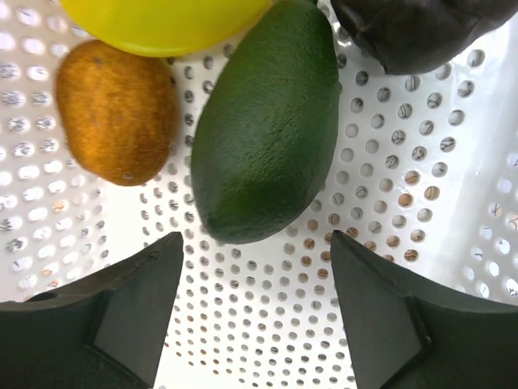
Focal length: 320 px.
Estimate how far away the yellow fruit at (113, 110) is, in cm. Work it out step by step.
Actual span ≈ 5.6 cm
Edge pixels: (95, 173), (131, 54)
Span in pixels = √((131 − 95)² + (173 − 54)²) = 124 px
Distance from the camera = focal length × actual span ÷ span in pixels = 320 × 5.6 ÷ 124 = 14.5 cm
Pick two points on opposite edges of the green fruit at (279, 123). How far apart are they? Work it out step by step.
Actual span ≈ 5.2 cm
Edge pixels: (205, 107), (336, 136)
Span in pixels = √((336 − 205)² + (136 − 107)²) = 134 px
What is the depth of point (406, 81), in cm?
13.7
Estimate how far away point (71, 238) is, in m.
0.183
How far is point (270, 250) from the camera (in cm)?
18.9
